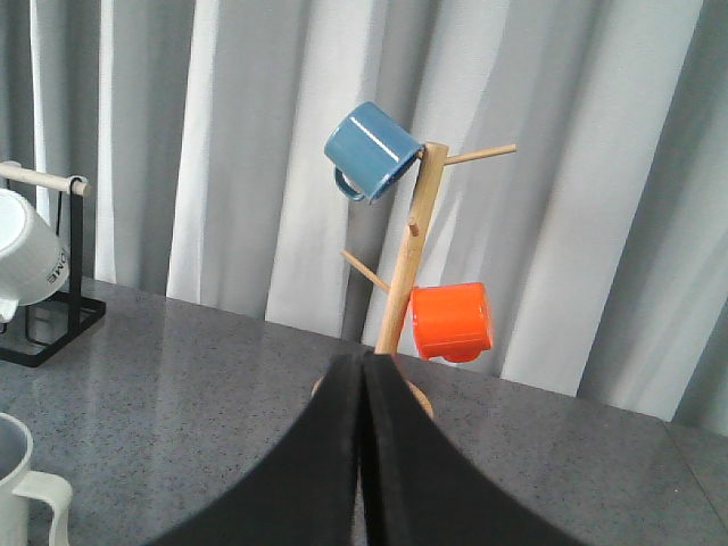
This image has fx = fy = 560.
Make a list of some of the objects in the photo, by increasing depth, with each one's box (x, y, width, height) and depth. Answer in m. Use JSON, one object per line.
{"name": "blue mug", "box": [324, 102, 99, 100], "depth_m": 0.481}
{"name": "wooden mug tree", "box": [342, 142, 174, 274], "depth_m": 0.490}
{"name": "white mug", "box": [0, 189, 69, 134], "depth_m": 0.519}
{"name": "red mug", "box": [411, 282, 82, 81], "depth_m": 0.520}
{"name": "white curtain", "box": [0, 0, 728, 433], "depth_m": 0.623}
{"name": "black mug rack", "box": [0, 191, 106, 176], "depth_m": 0.645}

